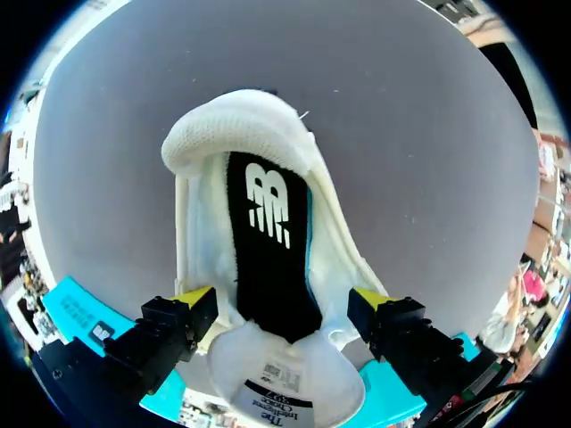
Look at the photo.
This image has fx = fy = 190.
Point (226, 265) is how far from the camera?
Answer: 0.116 meters
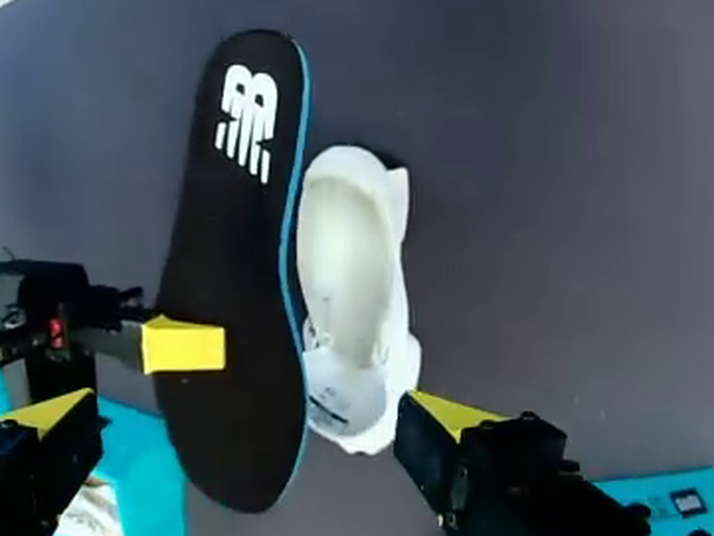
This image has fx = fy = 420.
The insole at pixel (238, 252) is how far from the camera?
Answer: 0.189 meters
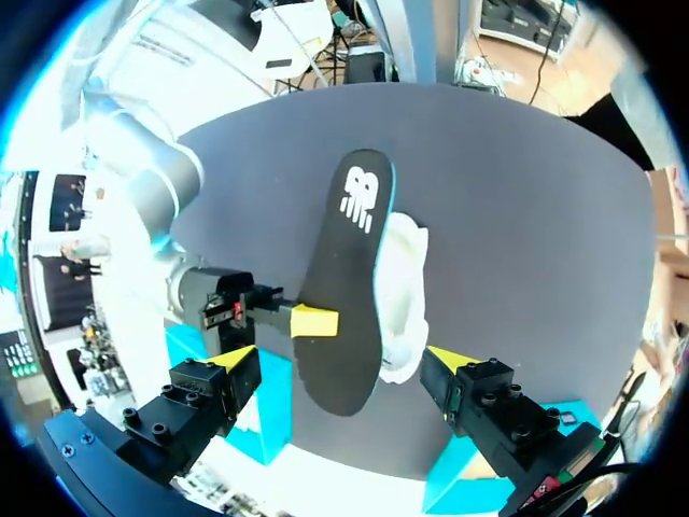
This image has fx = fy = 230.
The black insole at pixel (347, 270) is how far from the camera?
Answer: 0.190 meters
